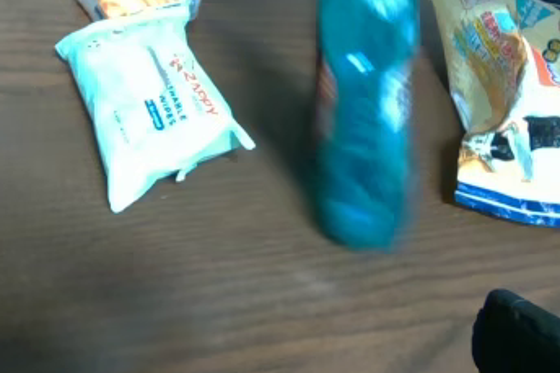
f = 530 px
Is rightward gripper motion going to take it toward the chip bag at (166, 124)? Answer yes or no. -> No.
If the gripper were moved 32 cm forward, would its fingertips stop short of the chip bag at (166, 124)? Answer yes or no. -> No.
